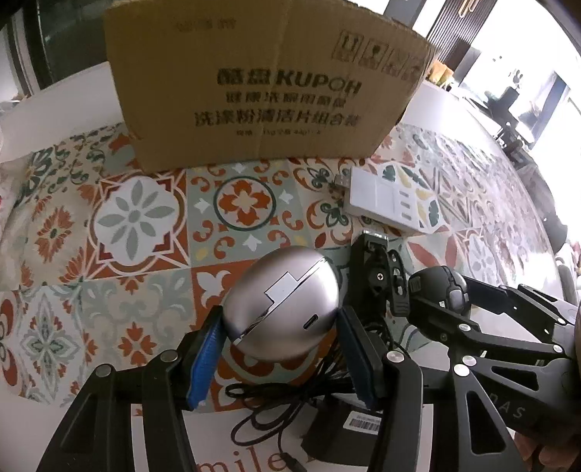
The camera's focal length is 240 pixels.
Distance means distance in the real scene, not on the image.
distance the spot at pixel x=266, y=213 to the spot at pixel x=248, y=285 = 9.4 cm
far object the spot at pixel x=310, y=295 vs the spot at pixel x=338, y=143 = the spot at pixel x=338, y=143
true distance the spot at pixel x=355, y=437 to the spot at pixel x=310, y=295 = 9.5 cm
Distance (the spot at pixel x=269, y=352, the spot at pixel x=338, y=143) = 19.0 cm
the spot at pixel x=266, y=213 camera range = 18.8 cm
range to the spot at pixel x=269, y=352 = 9.6 cm
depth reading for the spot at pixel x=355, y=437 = 9.8 cm
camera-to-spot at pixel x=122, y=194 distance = 16.7 cm
